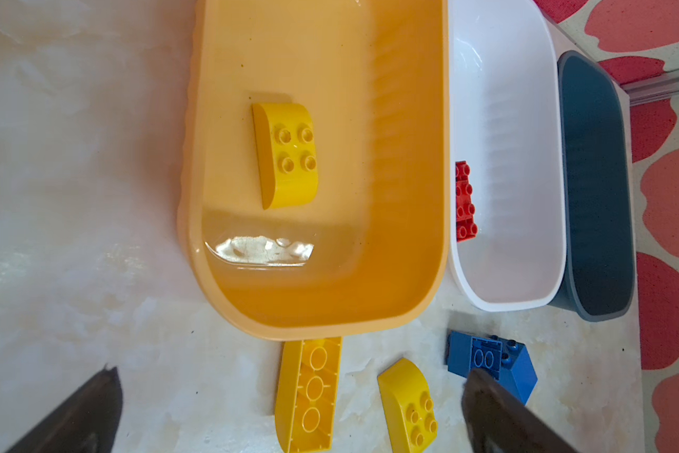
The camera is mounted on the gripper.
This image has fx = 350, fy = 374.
How much lateral travel brings the tool tip in line with the yellow-orange plastic tub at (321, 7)? Answer in a sentence. Answer: Compared with the fingertips, the yellow-orange plastic tub sits off to the side by 2.6 cm to the right.
Along the approach direction, how far must the gripper still advance to reach the yellow brick at (285, 139)? Answer in a sentence. Answer: Ignoring sideways offset, the yellow brick at (285, 139) is ahead of the fingertips along the gripper's axis by 14.1 cm.
Up or down in my own frame, to aim at the yellow brick at (285, 139)? Answer in a sentence. Answer: To face the yellow brick at (285, 139) head-on, the arm should shift in its camera frame up.
Teleop check — nudging the hand 50 cm forward, would it still be short of the yellow-orange plastic tub? Answer yes or no. Answer: no
Going by the picture from the wrist, should the gripper shift up or shift down to point at the yellow-orange plastic tub? Answer in a sentence. Answer: For pointing at the yellow-orange plastic tub, the required shift in the wrist image is up.
